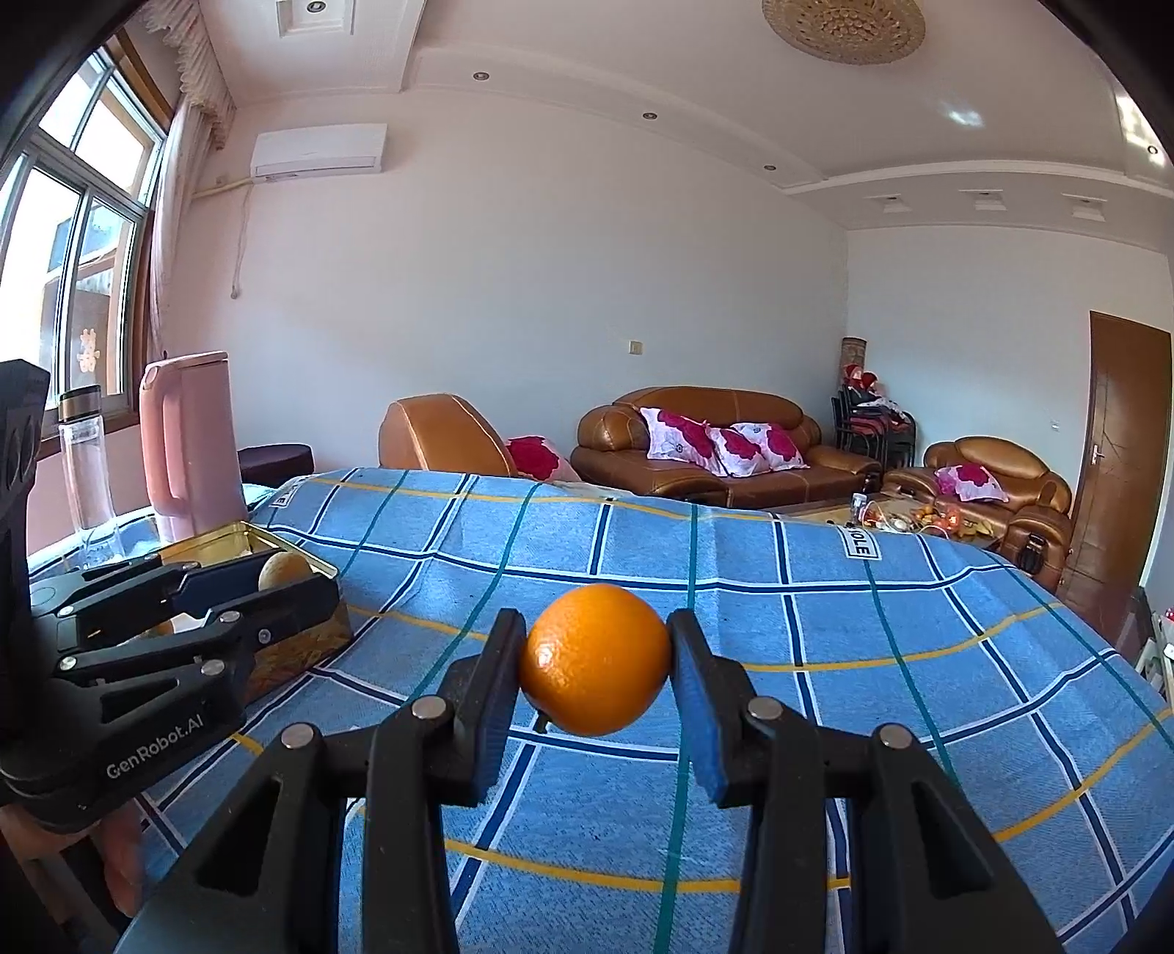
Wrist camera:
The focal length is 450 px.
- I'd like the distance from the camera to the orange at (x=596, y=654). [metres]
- Roughly 0.098 m
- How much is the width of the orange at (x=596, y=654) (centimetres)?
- Roughly 3.4 cm
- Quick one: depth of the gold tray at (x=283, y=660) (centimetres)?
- Roughly 22.4 cm
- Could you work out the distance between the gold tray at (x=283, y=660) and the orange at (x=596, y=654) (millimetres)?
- Roughly 242 mm
